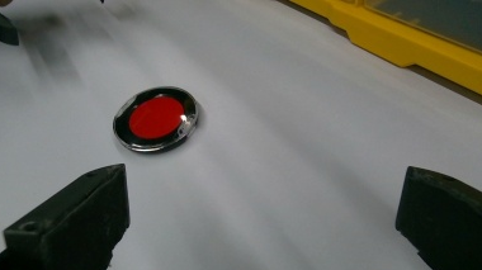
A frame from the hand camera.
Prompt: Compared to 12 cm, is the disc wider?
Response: No.

